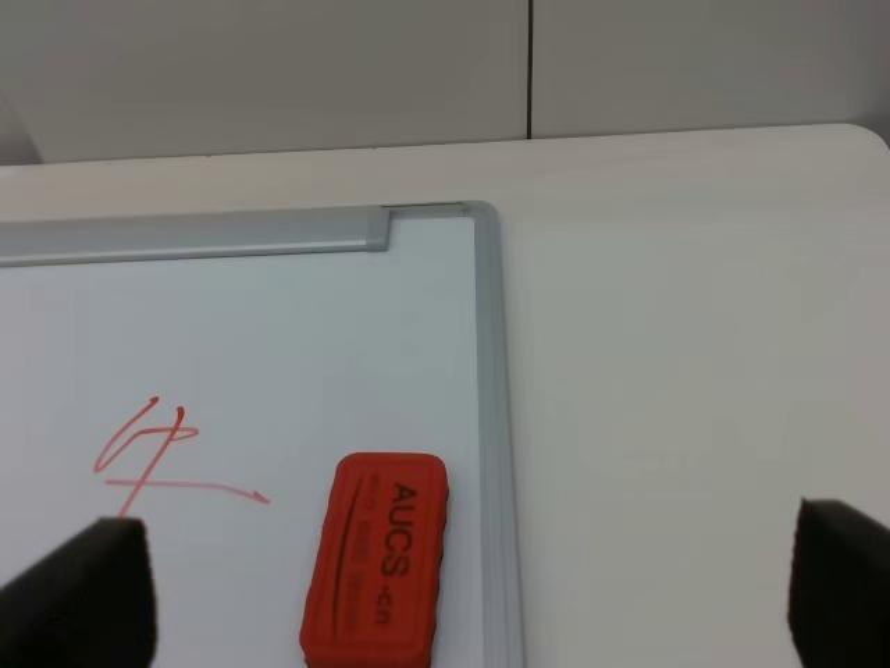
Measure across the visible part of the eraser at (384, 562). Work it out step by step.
True size ≈ 5.7 cm
Edges: (317, 555), (440, 568)
Size in the image = √((440 - 317)² + (568 - 555)²) = 124 px
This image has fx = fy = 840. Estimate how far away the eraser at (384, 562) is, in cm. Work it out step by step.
Distance from the camera = focal length · true size / size in the image = 840 · 5.7 / 124 = 38.6 cm
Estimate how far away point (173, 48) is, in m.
0.596
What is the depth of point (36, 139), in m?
0.651
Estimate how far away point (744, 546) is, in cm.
40.9
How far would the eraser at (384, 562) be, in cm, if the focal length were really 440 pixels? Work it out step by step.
Distance from the camera = focal length · true size / size in the image = 440 · 5.7 / 124 = 20.2 cm
